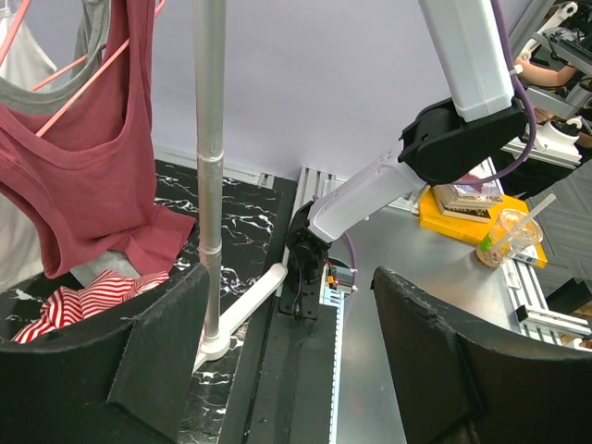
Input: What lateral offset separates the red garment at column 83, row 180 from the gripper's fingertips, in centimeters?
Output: 25.1 cm to the left
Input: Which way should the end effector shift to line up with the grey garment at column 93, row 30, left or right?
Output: left
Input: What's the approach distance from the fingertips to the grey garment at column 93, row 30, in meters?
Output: approx. 0.339 m
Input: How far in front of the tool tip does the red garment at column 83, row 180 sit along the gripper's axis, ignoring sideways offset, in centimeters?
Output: approx. 22.9 cm
